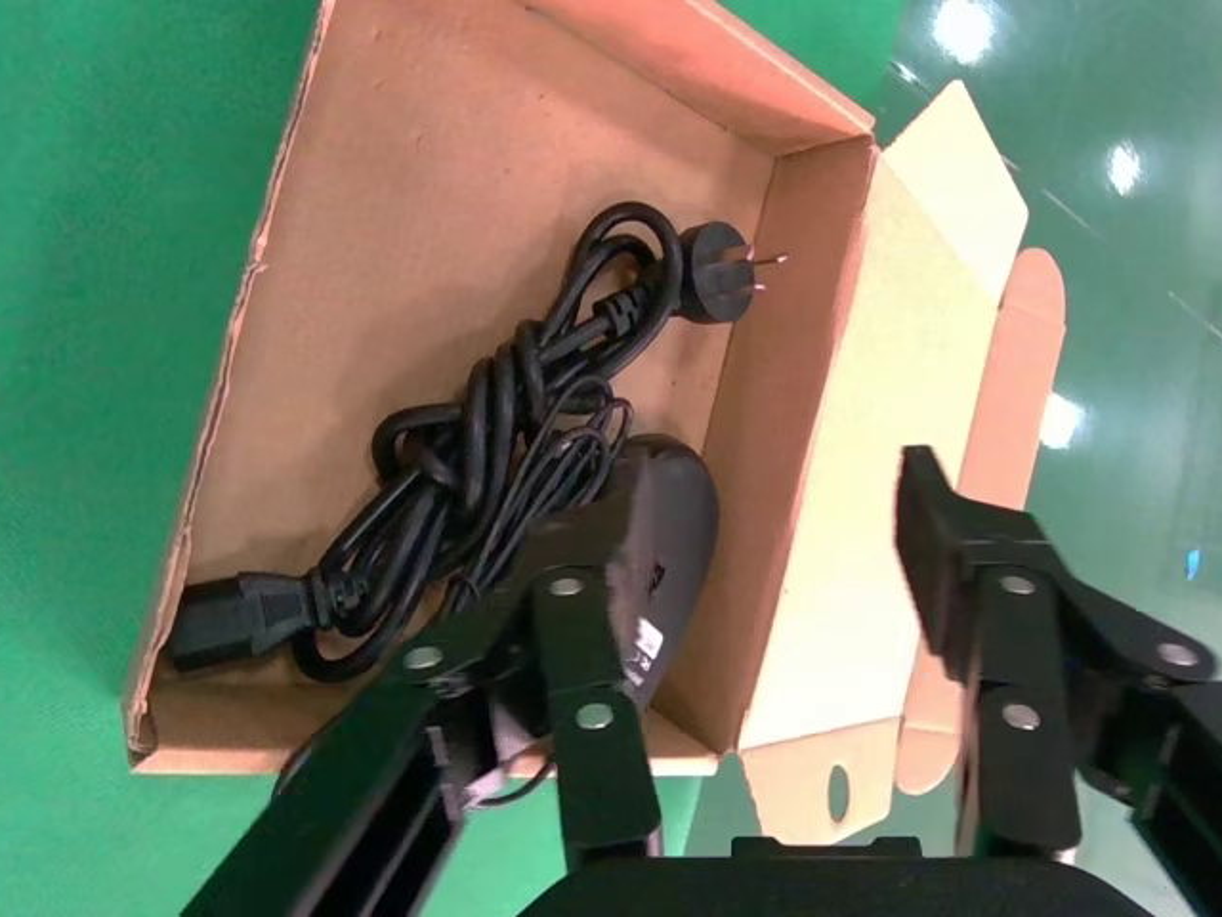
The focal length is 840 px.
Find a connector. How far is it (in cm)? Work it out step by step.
Pixel: (243, 612)
Edge pixels: (235, 577), (252, 655)
Span in the image = √((252 - 235)² + (655 - 577)²) = 80 px
True span ≈ 2.2 cm
Distance from the camera = focal length · true span / span in the image = 840 · 2.2 / 80 = 23.1 cm
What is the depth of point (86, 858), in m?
0.22
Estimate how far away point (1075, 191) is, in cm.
49.2
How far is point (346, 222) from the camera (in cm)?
24.1
